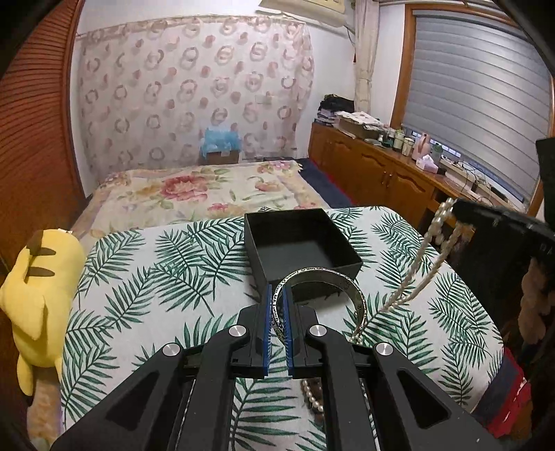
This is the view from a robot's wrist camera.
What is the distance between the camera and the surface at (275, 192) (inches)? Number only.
44.0

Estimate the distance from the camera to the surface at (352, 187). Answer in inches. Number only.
69.3

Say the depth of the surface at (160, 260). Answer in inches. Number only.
11.5

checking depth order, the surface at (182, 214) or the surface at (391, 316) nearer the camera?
surface at (391, 316)

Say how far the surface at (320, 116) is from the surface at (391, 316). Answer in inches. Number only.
89.6

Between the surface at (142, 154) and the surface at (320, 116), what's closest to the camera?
surface at (142, 154)

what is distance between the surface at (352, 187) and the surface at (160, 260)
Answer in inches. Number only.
69.1

